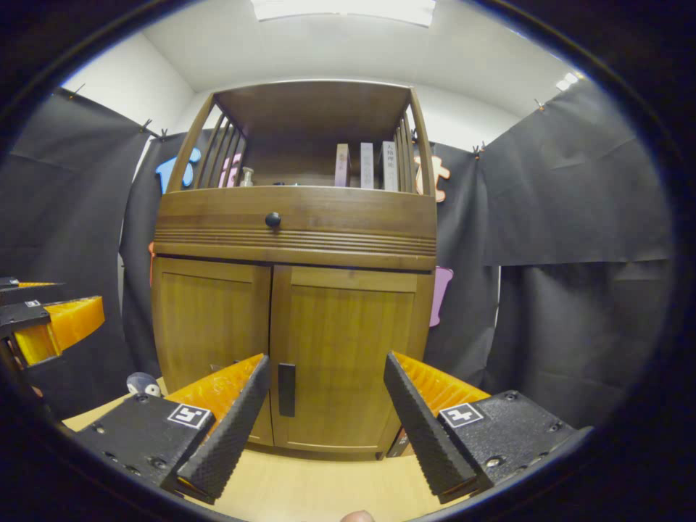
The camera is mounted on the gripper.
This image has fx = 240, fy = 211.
So how far is pixel (x=456, y=125) from pixel (x=332, y=244)? (Unit: centimeters) Roughly is fine. 144 centimetres
What's the distance from my viewpoint to pixel (x=518, y=278)? (Unit: centimeters) Roughly is fine. 79 centimetres
Of pixel (x=272, y=141) and pixel (x=308, y=232), which one is farther from the camera? Pixel (x=272, y=141)
Estimate the camera's range to pixel (x=428, y=407). (Unit: centimeters) Roughly is fine. 8 centimetres
How far is pixel (x=332, y=244) from where the picture was taken? (Unit: centimeters) Roughly is fine. 38 centimetres
Looking at this photo, what's the depth of pixel (x=455, y=300)? (Unit: centimeters) Roughly is fine. 102 centimetres
